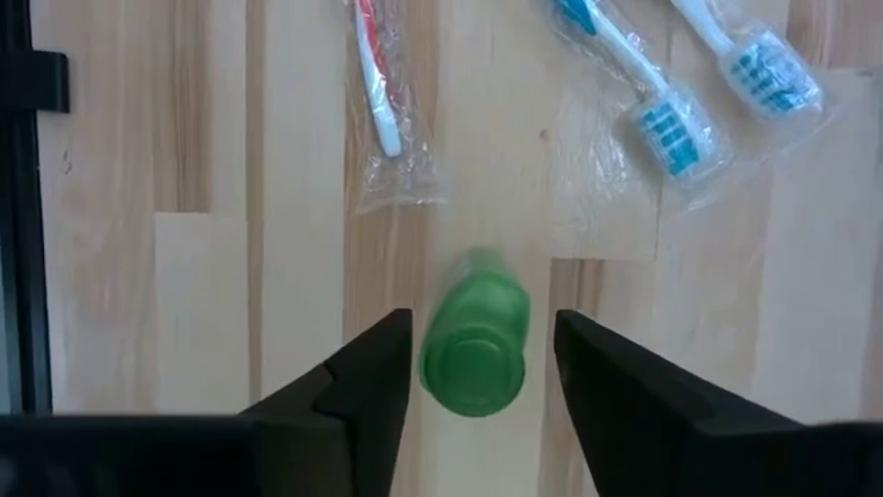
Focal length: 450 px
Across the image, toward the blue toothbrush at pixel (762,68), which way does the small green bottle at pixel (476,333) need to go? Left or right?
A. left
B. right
B.

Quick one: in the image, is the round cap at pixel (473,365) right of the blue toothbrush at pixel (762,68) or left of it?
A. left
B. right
A.

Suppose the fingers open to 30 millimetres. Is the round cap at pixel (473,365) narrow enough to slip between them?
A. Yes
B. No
A.

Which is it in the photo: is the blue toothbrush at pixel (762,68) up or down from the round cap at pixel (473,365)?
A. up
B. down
A.

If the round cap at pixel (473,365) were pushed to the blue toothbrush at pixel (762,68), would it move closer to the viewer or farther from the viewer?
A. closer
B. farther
B.

